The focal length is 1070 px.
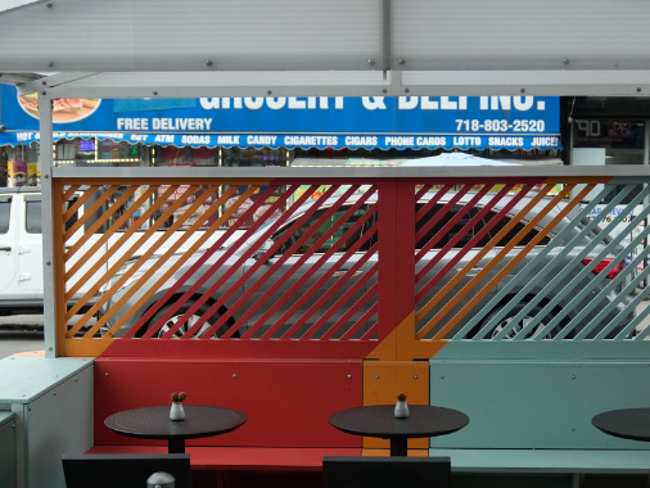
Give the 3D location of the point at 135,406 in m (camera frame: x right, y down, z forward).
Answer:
(-1.05, 0.90, 5.95)

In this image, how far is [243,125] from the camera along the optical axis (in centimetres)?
1737

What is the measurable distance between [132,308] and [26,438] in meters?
1.40

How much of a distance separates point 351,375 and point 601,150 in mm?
14076

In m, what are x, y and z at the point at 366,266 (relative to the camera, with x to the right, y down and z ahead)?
(0.24, 0.13, 6.15)

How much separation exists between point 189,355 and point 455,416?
163 cm

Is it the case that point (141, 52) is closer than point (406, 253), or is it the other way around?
point (141, 52)

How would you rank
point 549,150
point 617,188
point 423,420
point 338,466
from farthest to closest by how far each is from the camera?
point 549,150
point 617,188
point 423,420
point 338,466

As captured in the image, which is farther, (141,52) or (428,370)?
(428,370)

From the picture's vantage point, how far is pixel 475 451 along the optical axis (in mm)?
5683

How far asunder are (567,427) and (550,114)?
1218 centimetres

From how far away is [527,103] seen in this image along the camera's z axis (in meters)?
17.4

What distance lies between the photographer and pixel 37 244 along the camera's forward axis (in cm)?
1370

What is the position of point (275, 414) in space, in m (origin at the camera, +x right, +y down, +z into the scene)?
(-0.27, 0.94, 5.92)

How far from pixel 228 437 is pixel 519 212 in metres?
2.08

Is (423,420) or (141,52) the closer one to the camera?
(141,52)

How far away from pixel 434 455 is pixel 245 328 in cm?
127

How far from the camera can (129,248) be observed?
240 inches

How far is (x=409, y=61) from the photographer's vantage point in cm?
417

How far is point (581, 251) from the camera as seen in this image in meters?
5.91

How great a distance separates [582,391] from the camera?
228 inches

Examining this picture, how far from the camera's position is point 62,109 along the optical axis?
16775 mm

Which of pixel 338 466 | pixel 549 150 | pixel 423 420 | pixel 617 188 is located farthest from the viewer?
pixel 549 150
